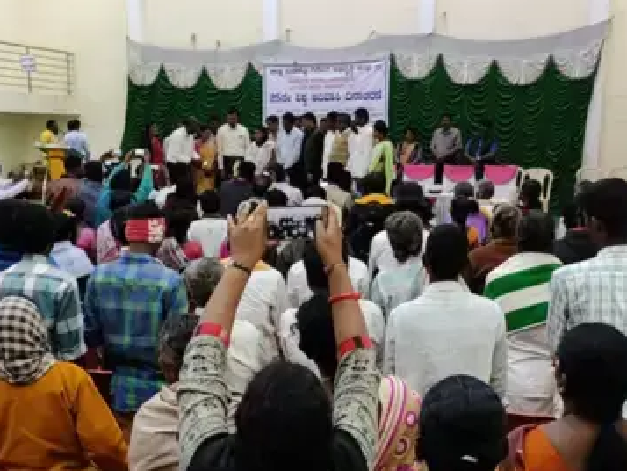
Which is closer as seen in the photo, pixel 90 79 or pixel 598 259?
pixel 598 259

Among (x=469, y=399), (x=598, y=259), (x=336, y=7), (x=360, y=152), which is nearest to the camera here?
(x=469, y=399)

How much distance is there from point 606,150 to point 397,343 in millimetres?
10629

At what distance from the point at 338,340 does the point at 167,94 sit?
1302 centimetres

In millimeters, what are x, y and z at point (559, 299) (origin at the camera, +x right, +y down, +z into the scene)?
(817, 215, 2687)

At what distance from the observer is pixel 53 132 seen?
12.5 metres

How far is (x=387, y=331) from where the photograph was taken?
105 inches

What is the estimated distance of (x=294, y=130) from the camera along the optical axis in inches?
465

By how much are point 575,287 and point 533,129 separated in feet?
32.7

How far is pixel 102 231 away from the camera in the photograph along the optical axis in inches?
202

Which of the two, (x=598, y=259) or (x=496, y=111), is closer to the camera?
(x=598, y=259)

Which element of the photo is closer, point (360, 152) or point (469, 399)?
point (469, 399)

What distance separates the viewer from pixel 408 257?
356 centimetres

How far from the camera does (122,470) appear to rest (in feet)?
7.16

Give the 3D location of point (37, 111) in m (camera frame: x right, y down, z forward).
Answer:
(-4.76, -2.13, 13.98)

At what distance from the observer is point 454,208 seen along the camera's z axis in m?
5.33

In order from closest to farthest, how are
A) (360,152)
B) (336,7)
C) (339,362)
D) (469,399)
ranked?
(469,399)
(339,362)
(360,152)
(336,7)

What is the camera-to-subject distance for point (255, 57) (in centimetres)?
1353

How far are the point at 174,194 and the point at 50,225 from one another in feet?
12.0

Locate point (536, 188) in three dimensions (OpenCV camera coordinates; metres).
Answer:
(1.54, -0.32, 5.65)

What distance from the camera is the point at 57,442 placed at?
214cm

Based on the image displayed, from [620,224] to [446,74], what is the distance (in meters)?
10.2

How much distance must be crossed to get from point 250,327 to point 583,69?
427 inches
